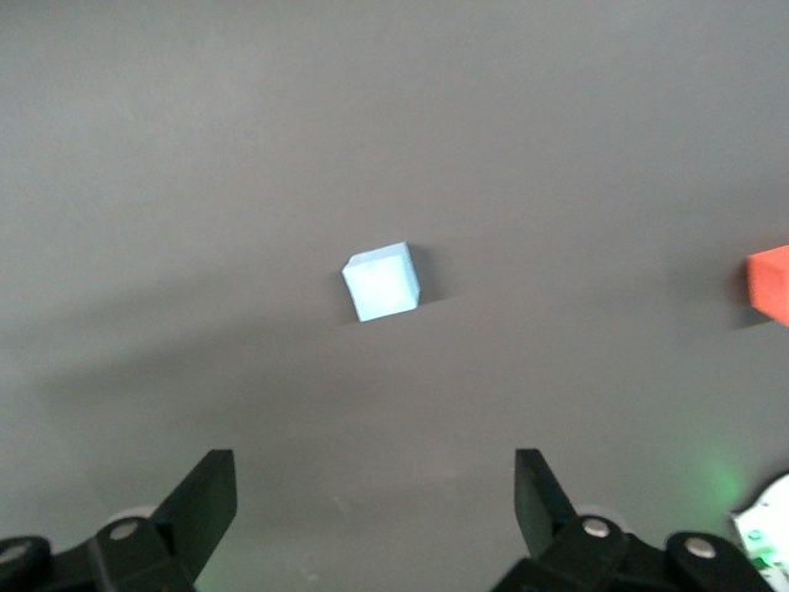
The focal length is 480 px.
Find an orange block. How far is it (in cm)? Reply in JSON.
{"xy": [768, 268], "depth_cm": 48.5}
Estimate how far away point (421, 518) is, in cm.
65.4
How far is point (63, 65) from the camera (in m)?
0.483
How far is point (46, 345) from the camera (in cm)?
59.5
